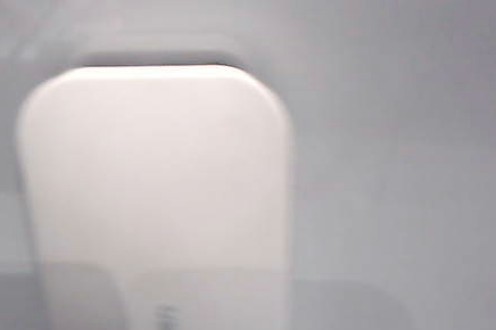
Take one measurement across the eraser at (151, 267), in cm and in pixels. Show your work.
Actual size ≈ 6.3 cm
Opposite edges: (40, 269), (288, 266)
Apparent size = √((288 − 40)² + (269 − 266)²) = 248 px
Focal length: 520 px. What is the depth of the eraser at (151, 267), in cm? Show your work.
Distance = focal length × actual size ÷ apparent size = 520 × 6.3 ÷ 248 = 13.2 cm
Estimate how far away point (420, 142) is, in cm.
14.9
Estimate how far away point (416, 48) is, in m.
0.138
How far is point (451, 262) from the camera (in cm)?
16.7
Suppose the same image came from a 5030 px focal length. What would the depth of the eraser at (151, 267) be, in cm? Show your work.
Distance = focal length × actual size ÷ apparent size = 5030 × 6.3 ÷ 248 = 127.8 cm
